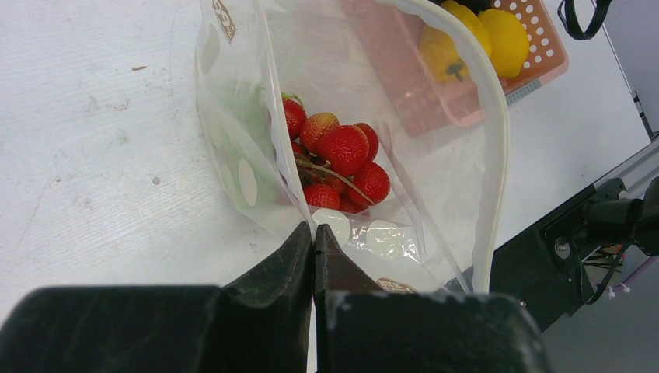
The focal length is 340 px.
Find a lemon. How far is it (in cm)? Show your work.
Pixel: (509, 39)
Endpoints: (491, 46), (527, 36)
Apparent size = √((527 − 491)² + (46 − 36)²) = 37 px
True size ≈ 4.6 cm
Distance = focal length × true size / apparent size = 340 × 4.6 / 37 = 42.3 cm
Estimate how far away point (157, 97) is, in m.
0.32
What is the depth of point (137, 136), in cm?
31.0
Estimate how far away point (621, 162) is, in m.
0.54
